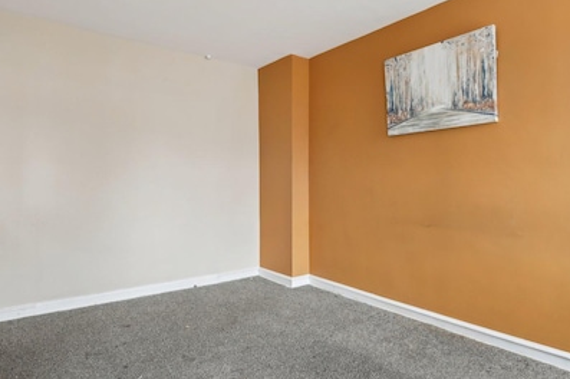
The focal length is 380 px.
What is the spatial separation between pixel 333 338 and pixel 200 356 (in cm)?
96

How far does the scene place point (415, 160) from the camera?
10.3 ft

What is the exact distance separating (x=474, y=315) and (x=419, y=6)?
2.43 metres

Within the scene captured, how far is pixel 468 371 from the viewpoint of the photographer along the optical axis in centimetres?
225

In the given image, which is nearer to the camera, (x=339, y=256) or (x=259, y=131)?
(x=339, y=256)

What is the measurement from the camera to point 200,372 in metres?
2.29

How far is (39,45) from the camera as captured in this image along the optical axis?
331cm

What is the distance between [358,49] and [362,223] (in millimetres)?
1695

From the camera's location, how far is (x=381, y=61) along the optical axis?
3.39 m

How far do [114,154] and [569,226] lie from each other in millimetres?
3713

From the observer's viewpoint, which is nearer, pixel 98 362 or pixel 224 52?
pixel 98 362

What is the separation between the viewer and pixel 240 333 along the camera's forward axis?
9.40 feet

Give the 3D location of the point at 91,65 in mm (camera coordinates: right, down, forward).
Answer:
(-1789, -1157, 3542)

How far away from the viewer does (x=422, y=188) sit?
121 inches

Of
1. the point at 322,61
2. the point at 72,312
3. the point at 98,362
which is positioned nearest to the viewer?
the point at 98,362

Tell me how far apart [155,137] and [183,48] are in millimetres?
972

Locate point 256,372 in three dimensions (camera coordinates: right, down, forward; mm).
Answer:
(-166, 1097, 2278)

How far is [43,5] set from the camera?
10.0ft

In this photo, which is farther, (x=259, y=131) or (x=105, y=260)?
(x=259, y=131)

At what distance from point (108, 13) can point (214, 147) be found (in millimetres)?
1620

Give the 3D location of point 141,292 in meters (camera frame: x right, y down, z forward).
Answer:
(-1.42, 1.02, 3.81)

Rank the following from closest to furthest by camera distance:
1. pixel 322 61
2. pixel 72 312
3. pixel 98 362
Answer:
pixel 98 362 → pixel 72 312 → pixel 322 61

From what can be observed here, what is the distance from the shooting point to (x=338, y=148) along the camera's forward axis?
12.7ft
